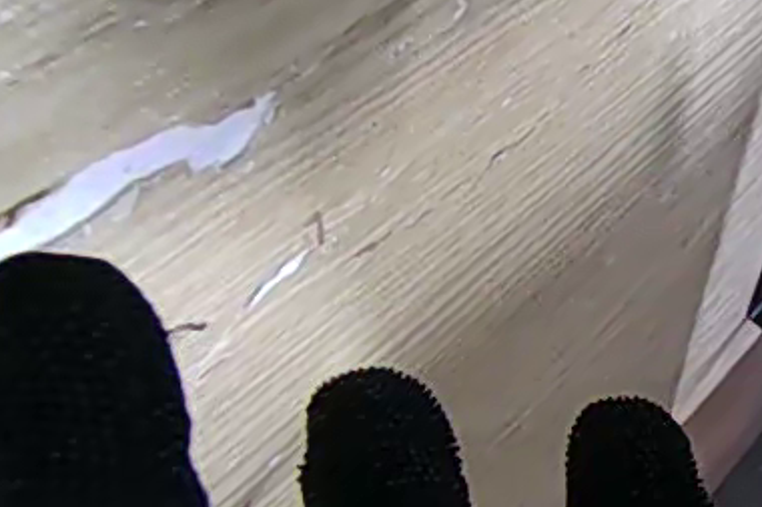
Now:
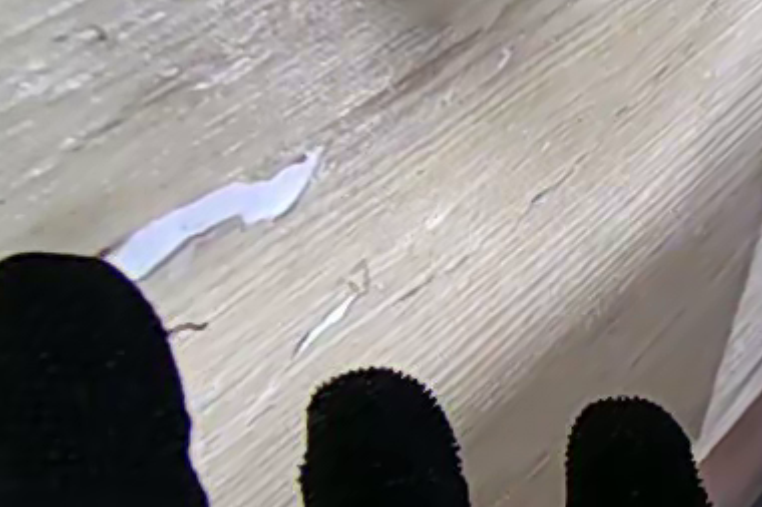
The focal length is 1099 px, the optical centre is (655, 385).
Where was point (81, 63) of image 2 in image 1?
out of view
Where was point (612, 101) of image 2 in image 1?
[575, 59]
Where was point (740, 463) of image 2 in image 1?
[716, 437]
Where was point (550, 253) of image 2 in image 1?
[513, 214]
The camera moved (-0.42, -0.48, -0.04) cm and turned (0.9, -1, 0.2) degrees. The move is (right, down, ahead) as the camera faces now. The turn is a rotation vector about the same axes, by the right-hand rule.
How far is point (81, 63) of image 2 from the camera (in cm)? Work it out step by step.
Same point in image 1: out of view, so can't triangulate
Depth ≈ 11.9 cm
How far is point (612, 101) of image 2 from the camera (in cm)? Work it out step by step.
Same point in image 1: (575, 59)
Lens distortion: small
Corrected for the turn = (575, 59) rotated by (-0.9, 1, -0.2) degrees = (593, 78)
Disparity in y = 78 - 101 = -23 px
Pixels from centre = 78 - 385 = -307 px
Depth = (focal length × move down - pixels from centre × move ahead) / disparity = (1099 × (-0.48) - (-307) × (-0.04)) / (-23) = (-527.52 - 12.28) / (-23) = -539.8 / (-23) = 23.5 cm
